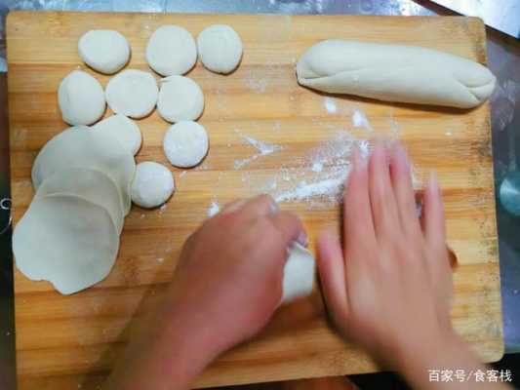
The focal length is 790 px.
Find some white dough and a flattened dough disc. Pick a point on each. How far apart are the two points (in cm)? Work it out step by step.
White dough: at (394, 73), depth ≈ 68.0 cm
Flattened dough disc: at (65, 242), depth ≈ 66.1 cm
Gap across the image ≈ 31.3 cm
Depth gap = 68.0 - 66.1 = 1.9 cm
Total distance = sqrt(gap across the image^2 + depth gap^2) = sqrt(31.3^2 + 1.9^2) = 31.4 cm
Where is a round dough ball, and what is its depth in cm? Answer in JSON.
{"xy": [80, 98], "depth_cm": 66.3}
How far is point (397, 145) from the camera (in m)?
0.695
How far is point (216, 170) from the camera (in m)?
0.685
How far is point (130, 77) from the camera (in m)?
0.676
